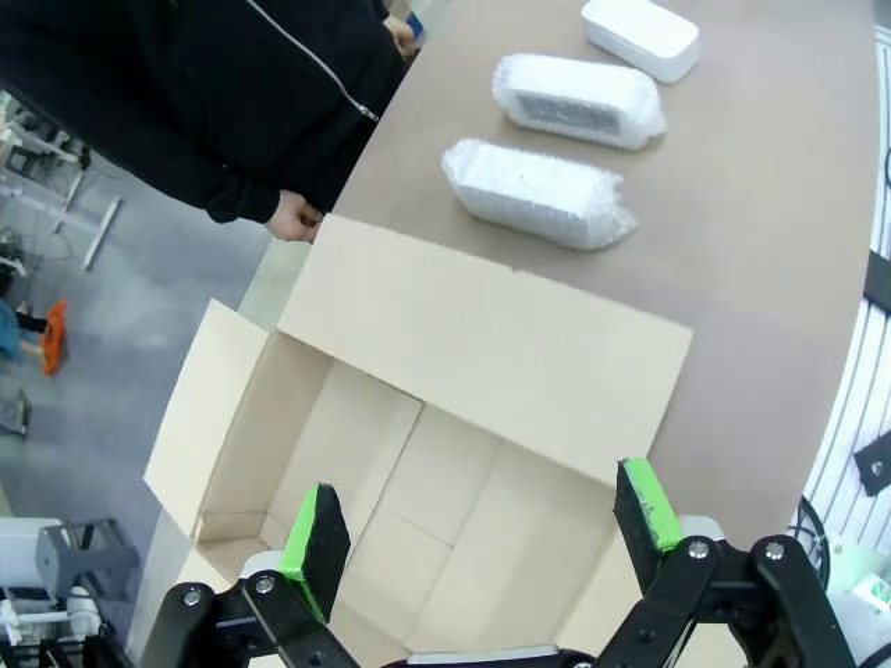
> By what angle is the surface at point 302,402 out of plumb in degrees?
6
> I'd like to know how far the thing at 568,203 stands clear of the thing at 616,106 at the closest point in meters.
0.062
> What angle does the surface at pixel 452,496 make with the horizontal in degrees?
1
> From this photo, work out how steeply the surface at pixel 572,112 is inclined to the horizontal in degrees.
89
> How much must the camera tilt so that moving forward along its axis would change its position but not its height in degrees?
64
